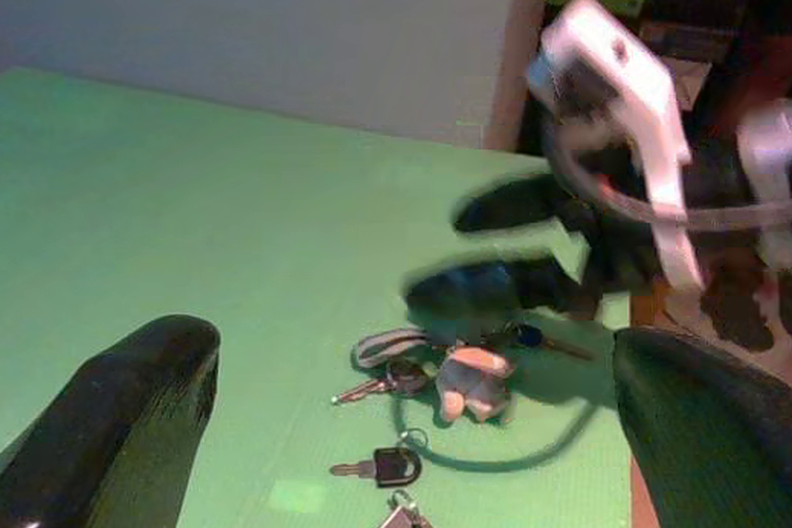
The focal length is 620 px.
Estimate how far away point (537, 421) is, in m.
0.302
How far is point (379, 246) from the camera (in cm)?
40.3
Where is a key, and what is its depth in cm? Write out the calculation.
Pixel: (394, 467)
Edge pixels: (331, 467), (420, 467)
Size in pixels = 420 − 331 = 89 px
True size ≈ 4.0 cm
Distance = focal length × true size ÷ size in pixels = 620 × 4.0 ÷ 89 = 27.9 cm
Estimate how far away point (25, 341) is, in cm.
33.0
